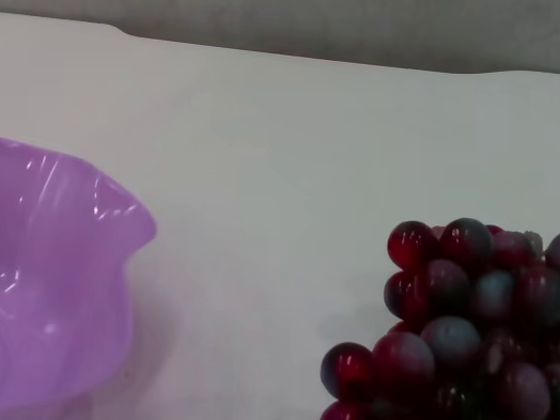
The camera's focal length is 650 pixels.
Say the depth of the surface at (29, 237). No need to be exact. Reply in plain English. 325 mm from the camera.
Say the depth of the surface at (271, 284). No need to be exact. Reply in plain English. 337 mm from the camera.
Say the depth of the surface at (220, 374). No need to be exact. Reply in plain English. 292 mm from the camera.
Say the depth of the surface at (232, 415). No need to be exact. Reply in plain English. 274 mm from the camera.
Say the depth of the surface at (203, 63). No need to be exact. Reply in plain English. 561 mm from the camera.
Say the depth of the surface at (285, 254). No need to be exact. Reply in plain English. 355 mm from the camera.
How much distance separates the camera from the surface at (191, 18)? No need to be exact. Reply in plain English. Estimated at 625 mm.
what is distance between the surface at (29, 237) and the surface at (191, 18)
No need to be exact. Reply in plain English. approx 361 mm
